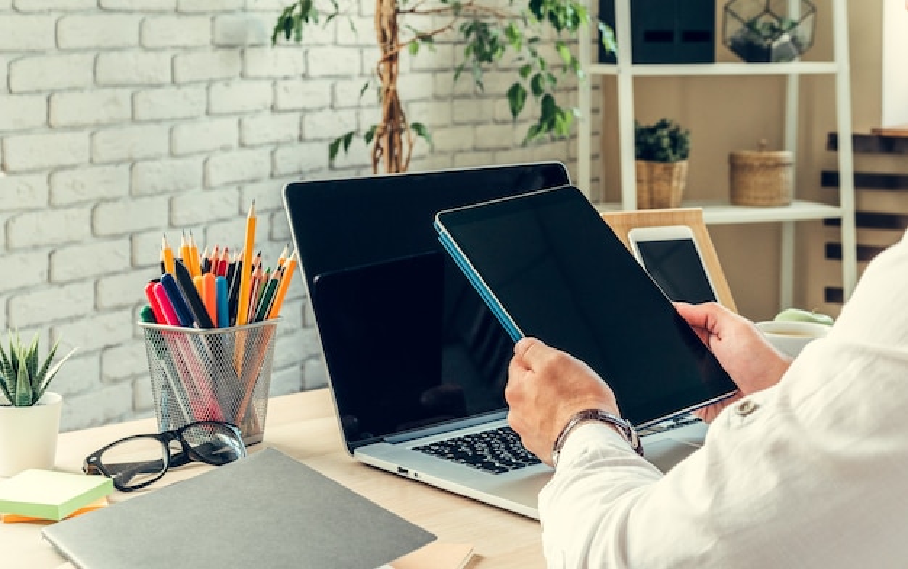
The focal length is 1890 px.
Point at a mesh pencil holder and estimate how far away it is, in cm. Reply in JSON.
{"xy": [212, 375], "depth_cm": 156.0}
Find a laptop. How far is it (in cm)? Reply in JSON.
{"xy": [419, 331], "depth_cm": 162.0}
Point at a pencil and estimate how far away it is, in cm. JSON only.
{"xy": [247, 269], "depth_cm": 157.3}
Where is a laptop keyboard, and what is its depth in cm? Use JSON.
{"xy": [485, 450], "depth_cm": 155.5}
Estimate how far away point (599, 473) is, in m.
1.253
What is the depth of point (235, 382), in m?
1.573
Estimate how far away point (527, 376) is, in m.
1.382
